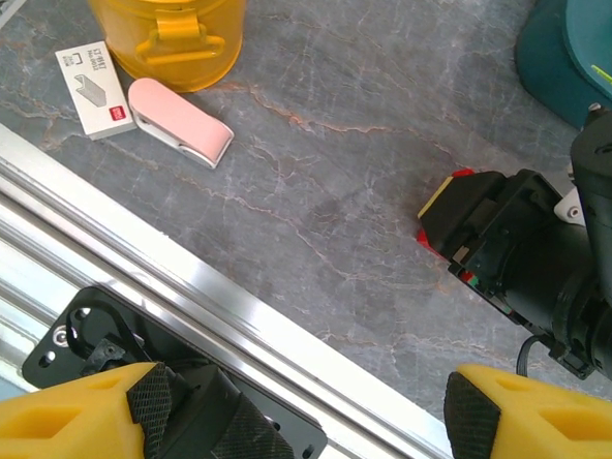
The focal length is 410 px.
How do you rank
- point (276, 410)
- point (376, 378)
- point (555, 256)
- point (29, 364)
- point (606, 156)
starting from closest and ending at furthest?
point (606, 156)
point (555, 256)
point (29, 364)
point (276, 410)
point (376, 378)

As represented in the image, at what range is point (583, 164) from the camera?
122mm

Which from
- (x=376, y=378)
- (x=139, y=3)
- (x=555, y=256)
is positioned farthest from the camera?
(x=376, y=378)

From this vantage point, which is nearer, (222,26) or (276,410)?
(222,26)

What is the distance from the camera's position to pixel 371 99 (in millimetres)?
311

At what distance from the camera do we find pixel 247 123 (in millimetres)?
290

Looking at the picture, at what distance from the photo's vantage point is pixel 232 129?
0.287 metres

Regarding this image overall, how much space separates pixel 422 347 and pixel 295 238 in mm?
132

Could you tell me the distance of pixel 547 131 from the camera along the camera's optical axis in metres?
0.346

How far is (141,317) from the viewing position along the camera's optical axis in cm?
26.3

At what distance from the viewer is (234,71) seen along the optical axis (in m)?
0.289

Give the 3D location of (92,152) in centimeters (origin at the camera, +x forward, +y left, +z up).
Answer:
(26.7, 14.1, 5.1)

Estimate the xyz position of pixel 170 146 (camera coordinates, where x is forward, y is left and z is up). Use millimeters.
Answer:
(277, 93, 57)

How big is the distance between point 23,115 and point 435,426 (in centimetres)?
37.1

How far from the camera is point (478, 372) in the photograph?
0.274 ft

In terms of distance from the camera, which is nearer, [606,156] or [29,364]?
[606,156]

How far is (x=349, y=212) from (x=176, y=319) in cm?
14.6

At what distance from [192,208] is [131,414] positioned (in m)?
0.216

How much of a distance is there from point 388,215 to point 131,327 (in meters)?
0.198

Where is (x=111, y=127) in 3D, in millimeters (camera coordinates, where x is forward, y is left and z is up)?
(254, 123, 64)

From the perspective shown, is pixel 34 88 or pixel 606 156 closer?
pixel 606 156

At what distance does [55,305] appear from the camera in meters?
0.260

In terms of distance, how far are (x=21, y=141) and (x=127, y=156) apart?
0.218ft
